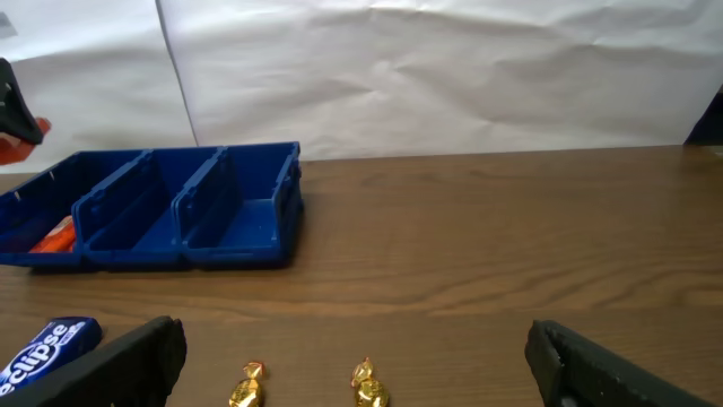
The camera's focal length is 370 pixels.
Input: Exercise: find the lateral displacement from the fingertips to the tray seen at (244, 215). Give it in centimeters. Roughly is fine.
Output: left by 15 centimeters
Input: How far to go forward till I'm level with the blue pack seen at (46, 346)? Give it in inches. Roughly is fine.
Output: 4 inches
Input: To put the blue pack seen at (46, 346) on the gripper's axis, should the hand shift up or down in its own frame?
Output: down
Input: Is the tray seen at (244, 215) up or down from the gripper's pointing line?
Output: down
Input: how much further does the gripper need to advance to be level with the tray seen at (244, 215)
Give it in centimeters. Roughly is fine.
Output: 33 centimeters
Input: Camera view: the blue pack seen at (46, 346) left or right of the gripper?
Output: left
